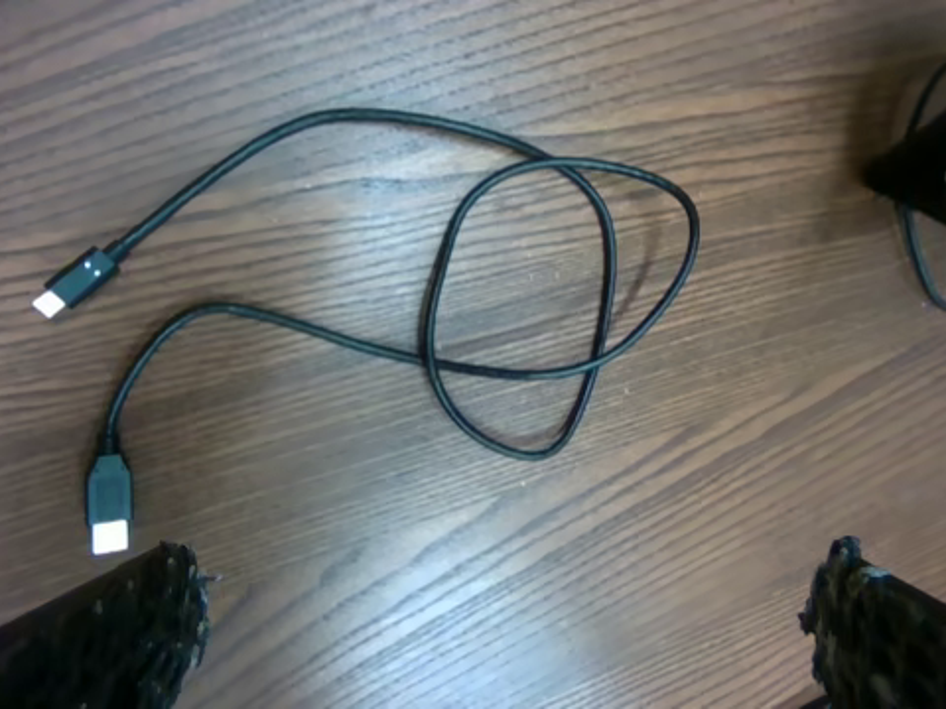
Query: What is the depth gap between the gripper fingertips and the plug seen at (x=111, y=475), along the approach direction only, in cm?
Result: 13.2
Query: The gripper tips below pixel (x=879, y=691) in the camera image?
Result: no
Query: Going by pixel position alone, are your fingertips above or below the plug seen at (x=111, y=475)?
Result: below
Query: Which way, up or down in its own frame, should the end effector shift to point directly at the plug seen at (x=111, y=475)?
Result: down
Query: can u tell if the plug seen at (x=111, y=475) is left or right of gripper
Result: left
